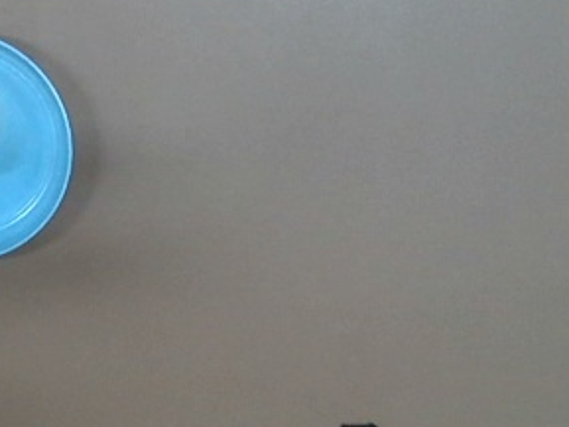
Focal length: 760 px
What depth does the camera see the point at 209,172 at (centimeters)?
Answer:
around 65.7 centimeters
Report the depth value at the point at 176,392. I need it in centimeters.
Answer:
around 69.9 centimeters
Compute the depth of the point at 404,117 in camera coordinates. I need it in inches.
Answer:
around 26.3 inches
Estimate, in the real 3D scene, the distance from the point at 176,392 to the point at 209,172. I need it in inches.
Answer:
around 8.1 inches
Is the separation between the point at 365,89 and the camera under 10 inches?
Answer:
nope
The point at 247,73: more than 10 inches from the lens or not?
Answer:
yep
